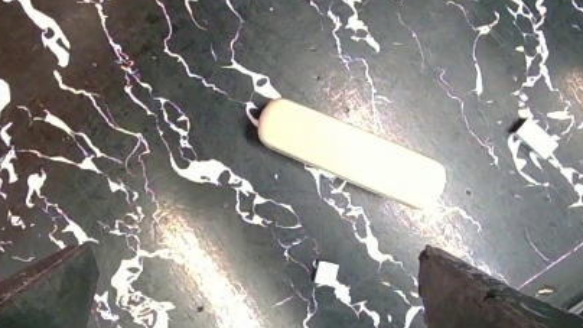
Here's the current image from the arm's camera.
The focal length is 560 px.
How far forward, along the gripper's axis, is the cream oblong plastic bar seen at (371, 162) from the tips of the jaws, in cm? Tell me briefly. Still 12.0 centimeters.
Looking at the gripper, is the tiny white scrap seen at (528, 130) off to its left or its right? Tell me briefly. Right for the tiny white scrap seen at (528, 130).
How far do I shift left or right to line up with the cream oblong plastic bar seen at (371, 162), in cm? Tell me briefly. For the cream oblong plastic bar seen at (371, 162): 6.0 centimeters right.
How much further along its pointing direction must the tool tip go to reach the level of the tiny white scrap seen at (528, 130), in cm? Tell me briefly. Close to 16.9 centimeters.
